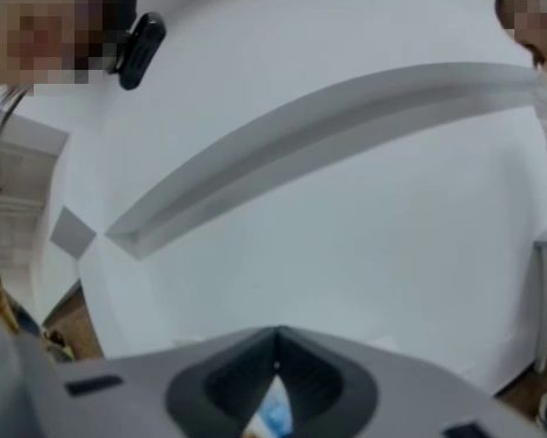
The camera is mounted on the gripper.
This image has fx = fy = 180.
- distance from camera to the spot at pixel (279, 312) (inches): 21
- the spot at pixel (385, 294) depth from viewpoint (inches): 18
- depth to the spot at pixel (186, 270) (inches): 26
